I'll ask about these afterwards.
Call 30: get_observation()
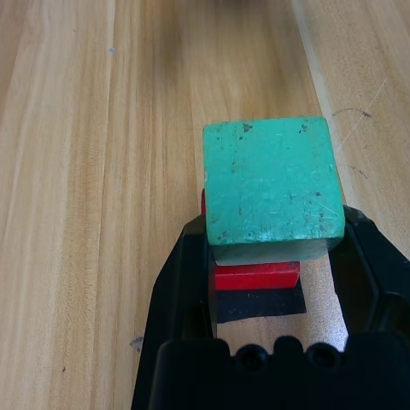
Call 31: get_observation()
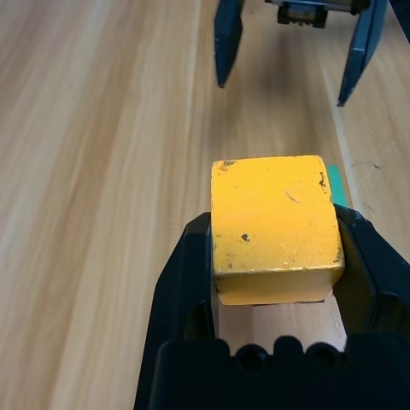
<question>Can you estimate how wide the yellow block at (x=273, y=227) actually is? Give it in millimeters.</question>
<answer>40 mm</answer>
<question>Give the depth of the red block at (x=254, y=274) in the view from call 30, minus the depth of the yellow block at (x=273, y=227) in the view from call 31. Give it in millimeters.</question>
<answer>29 mm</answer>
